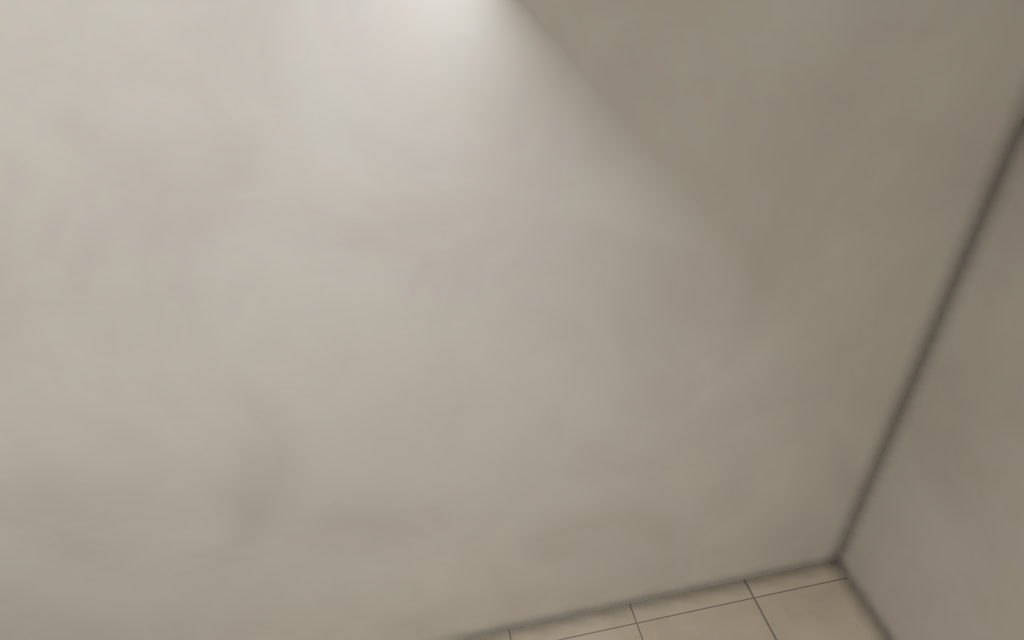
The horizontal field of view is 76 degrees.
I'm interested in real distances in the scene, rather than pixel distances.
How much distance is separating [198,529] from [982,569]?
1.429 meters

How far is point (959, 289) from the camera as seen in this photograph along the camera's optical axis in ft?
3.819

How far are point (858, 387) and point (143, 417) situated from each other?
1.284m

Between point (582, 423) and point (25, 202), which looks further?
point (582, 423)

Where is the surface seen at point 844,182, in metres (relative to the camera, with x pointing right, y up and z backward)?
(0.510, 0.211, -1.004)

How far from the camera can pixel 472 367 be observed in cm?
107.4

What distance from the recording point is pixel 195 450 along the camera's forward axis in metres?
1.062

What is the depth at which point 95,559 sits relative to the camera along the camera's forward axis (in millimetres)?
1161

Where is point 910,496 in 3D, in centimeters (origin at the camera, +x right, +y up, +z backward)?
(83.2, -36.8, -136.5)

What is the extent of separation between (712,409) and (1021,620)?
0.623 meters

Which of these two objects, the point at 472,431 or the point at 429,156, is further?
the point at 472,431

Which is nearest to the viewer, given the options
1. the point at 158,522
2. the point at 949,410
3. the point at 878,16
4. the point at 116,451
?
the point at 878,16

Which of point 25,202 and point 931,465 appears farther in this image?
point 931,465

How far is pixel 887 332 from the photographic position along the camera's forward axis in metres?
1.218

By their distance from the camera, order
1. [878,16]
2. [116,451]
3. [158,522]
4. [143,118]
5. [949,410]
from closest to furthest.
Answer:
[143,118] < [878,16] < [116,451] < [158,522] < [949,410]

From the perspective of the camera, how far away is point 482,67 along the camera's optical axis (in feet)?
2.633

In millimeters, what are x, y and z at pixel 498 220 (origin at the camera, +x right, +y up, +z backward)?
(-19, 141, -928)

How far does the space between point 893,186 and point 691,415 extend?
1.696ft

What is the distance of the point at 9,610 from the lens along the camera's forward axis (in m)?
1.193

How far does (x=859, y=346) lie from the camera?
1225mm

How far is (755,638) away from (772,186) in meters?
1.096

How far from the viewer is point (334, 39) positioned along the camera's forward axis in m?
0.753

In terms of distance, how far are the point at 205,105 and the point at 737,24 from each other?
661mm
